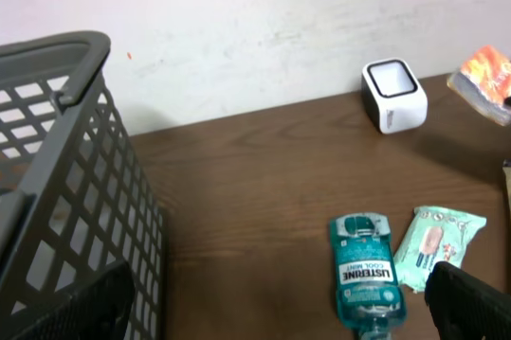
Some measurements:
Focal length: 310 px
- From the fingertips, how would one move along the gripper's axes to arrive at the teal Listerine mouthwash bottle at (371, 303)? Reply in plain English.
- I'd say 0.097 m right, 0.191 m down and 0.153 m forward.
- Along the gripper's forward direction, how far do the fingertips have left to the teal package at (444, 227)? Reply in plain English.
- 0.234 m in the pointing direction.
- Looking at the image, is the teal package at (444, 227) situated on the gripper's left or right? Reply in plain English.
- Easy: right.
